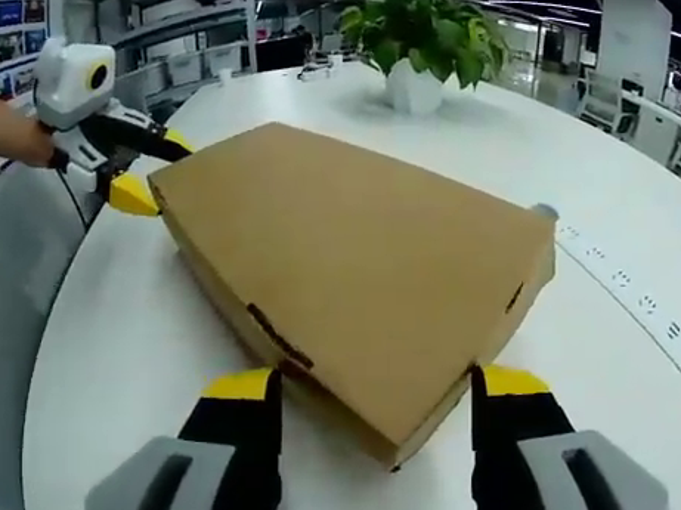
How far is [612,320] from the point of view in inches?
7.37

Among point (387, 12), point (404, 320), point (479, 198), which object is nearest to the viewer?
point (404, 320)

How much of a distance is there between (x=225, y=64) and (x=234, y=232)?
2449 millimetres

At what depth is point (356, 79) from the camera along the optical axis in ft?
3.408

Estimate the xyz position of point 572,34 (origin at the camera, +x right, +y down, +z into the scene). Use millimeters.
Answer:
(4063, -3932, 3323)

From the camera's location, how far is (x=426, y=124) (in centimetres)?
56.6

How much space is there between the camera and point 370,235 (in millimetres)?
150

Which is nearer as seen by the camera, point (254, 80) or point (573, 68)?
point (254, 80)

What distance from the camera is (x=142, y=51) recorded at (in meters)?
2.685

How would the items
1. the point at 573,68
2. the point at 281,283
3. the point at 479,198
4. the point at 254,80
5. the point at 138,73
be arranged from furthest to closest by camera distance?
the point at 573,68
the point at 138,73
the point at 254,80
the point at 479,198
the point at 281,283

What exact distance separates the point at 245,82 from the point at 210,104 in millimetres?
446

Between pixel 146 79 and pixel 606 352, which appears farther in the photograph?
pixel 146 79

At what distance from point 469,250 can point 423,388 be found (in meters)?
0.071

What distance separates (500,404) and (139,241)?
0.390 m

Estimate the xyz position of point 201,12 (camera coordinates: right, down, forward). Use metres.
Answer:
(-1.057, -1.678, 1.550)

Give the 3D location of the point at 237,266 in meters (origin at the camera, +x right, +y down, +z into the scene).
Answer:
(-0.050, 0.006, 0.144)

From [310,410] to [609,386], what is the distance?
211 millimetres

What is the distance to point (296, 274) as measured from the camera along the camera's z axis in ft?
0.449

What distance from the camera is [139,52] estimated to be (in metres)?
2.670

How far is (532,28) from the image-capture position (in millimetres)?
3886

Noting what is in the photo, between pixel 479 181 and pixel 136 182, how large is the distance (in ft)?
1.288

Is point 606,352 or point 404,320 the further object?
point 606,352

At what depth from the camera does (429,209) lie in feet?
0.531
